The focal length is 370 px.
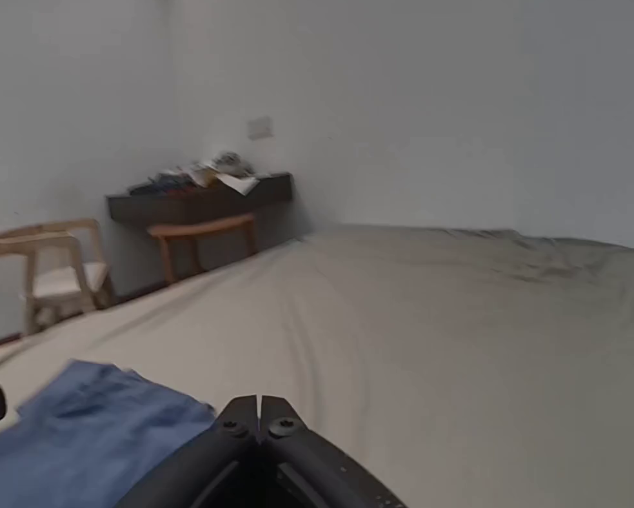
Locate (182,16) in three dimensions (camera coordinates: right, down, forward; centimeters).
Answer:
(-83.3, -155.1, 194.0)

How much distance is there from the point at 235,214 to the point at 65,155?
1.149 metres

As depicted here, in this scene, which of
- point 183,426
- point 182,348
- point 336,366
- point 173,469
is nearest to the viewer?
point 173,469

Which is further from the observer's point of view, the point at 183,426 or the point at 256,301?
the point at 256,301

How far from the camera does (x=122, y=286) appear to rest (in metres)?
2.040

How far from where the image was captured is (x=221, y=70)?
1852 millimetres

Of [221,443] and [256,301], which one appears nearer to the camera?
[221,443]

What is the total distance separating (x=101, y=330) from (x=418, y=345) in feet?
2.270

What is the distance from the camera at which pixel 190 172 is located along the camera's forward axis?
1.536 meters

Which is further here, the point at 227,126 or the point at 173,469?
the point at 227,126

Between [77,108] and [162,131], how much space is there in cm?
58.5

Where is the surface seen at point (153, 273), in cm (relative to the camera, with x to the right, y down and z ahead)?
(-104.9, 13.1, 219.4)

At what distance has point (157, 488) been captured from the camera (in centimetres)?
5.9

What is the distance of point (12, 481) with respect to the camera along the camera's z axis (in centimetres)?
30.2

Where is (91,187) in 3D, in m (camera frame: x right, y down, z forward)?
(-1.297, -0.384, 1.828)

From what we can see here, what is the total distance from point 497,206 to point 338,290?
71.7cm

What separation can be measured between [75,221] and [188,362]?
4.501 feet

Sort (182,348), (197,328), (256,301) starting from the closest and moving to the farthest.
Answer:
(182,348) < (197,328) < (256,301)

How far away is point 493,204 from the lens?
122.0 cm

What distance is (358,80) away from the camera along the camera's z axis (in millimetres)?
1397

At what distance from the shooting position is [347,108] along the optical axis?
4.823 feet

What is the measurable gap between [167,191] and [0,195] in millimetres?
1011

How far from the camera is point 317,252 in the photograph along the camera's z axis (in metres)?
1.237
